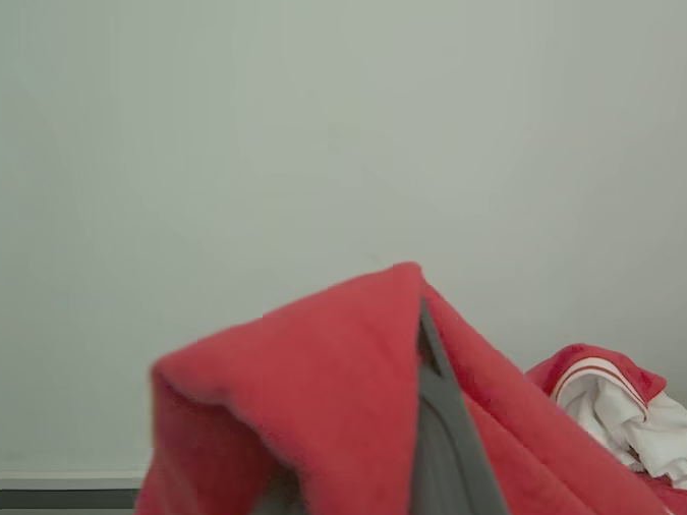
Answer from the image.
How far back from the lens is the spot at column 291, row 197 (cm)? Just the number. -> 69
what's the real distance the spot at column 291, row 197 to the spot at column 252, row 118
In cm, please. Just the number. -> 11
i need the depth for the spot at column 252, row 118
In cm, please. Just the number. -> 67
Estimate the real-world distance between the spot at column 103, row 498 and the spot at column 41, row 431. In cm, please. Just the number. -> 15
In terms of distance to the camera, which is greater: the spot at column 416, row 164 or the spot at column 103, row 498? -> spot at column 103, row 498
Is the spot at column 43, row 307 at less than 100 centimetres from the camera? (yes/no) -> yes
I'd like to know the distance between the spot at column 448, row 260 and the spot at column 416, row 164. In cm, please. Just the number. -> 14
